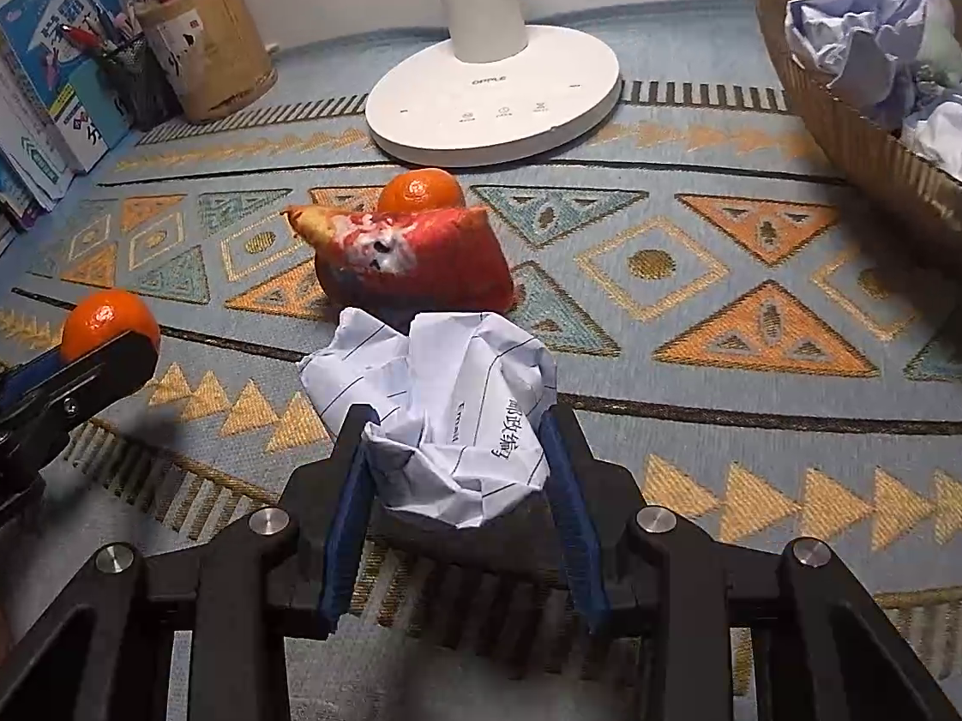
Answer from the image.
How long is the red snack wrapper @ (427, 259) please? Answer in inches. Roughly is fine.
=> approximately 3 inches
